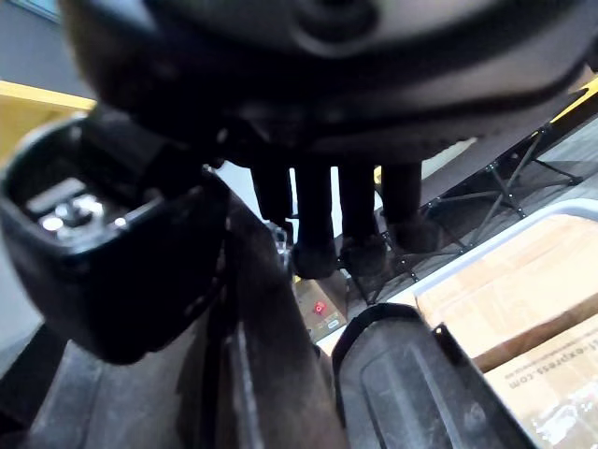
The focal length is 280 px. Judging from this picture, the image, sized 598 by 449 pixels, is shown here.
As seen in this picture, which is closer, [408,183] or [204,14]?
[204,14]

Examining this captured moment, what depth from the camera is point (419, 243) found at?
11.2 cm

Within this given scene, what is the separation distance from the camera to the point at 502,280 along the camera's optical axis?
329 mm

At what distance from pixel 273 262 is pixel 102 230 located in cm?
4.3

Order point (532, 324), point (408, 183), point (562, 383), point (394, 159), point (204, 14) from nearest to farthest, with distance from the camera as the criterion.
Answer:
point (204, 14) → point (394, 159) → point (408, 183) → point (562, 383) → point (532, 324)

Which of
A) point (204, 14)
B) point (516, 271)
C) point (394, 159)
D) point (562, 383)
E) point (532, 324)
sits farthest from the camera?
point (516, 271)

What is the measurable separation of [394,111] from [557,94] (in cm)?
3.4

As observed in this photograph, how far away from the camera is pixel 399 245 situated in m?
0.115

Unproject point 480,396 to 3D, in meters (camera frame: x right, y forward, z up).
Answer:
(0.054, 0.086, -0.050)

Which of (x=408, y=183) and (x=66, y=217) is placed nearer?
(x=66, y=217)

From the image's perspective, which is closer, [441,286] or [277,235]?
[277,235]

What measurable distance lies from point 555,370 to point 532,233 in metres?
0.203

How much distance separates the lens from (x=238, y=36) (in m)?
0.042

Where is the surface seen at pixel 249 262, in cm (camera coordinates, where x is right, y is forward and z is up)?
(-1.4, 7.1, -0.8)

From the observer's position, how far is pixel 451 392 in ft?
0.298

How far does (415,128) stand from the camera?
0.057 meters

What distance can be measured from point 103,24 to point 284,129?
0.033 m

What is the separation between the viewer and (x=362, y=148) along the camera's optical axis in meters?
0.063

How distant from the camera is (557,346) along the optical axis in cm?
23.0

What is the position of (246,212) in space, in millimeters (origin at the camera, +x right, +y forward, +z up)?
(-17, 82, 5)

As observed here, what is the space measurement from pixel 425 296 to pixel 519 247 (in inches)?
5.14

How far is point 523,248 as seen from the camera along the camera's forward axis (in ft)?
1.147

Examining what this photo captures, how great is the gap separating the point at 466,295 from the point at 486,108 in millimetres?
349
